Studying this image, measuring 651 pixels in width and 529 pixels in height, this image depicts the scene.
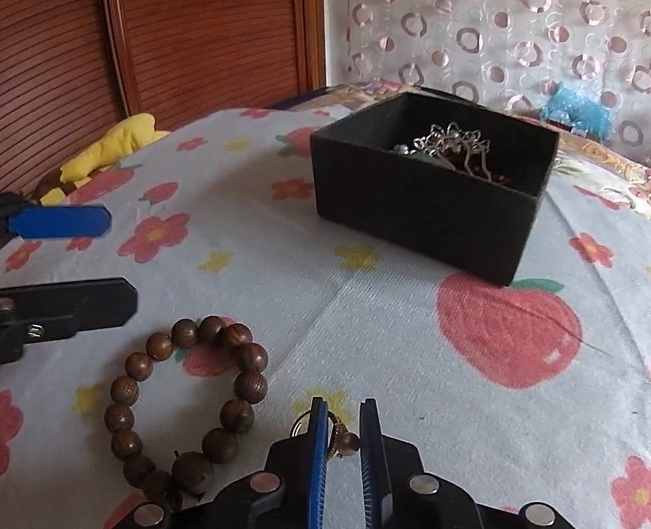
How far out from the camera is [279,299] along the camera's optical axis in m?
0.19

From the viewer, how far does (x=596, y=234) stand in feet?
0.73

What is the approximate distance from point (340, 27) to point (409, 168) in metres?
2.32

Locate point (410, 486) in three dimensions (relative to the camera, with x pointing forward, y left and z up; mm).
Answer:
(71, -19, -49)

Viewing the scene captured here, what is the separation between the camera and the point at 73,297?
0.10 meters

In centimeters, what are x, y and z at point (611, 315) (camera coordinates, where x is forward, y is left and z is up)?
(16.5, -16.1, -2.3)

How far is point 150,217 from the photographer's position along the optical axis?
266 millimetres

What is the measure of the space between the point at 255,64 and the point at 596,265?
46.71 inches

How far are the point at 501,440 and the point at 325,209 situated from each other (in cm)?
16.6

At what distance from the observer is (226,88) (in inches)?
41.03

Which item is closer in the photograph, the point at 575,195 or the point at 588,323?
the point at 588,323

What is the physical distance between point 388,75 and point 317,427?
2.33 metres

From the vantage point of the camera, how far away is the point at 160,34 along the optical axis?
769mm

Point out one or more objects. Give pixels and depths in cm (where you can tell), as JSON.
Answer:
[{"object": "brown bead", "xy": [339, 438], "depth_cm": 12.3}, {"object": "wooden wardrobe", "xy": [132, 0]}]

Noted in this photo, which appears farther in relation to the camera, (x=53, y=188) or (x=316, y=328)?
(x=53, y=188)

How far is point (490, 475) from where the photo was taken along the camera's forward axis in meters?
0.11

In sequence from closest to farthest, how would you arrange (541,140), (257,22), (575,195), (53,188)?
(541,140) < (575,195) < (53,188) < (257,22)

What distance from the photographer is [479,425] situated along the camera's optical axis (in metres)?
0.13
